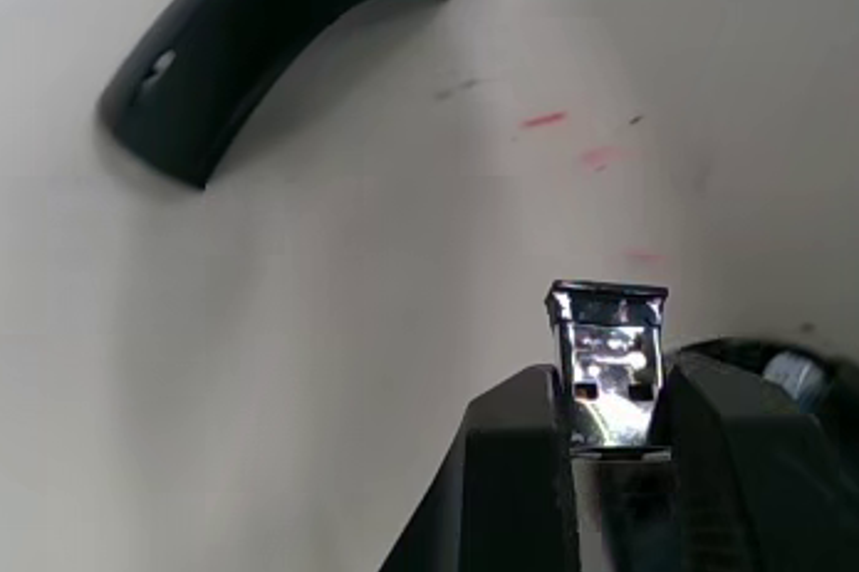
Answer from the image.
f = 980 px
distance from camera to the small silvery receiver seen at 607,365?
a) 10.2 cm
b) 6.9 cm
a
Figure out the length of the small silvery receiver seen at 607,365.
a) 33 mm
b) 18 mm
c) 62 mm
b
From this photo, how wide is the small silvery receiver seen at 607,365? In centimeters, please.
1.1 cm
